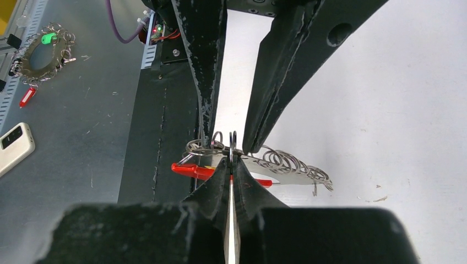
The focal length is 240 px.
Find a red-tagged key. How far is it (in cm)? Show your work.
Position in the image: (30, 93)
Endpoints: (20, 107), (34, 88)
Size in pixels = sqrt((34 - 20)^2 + (107 - 88)^2) = 24 px
True size: about 5.2 cm
Depth = focal length * true size / size in pixels = 240 * 5.2 / 24 = 52.0 cm
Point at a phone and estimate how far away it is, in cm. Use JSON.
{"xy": [16, 141], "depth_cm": 48.1}
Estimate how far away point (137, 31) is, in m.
0.50
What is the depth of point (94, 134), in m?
0.45
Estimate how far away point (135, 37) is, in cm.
49.6
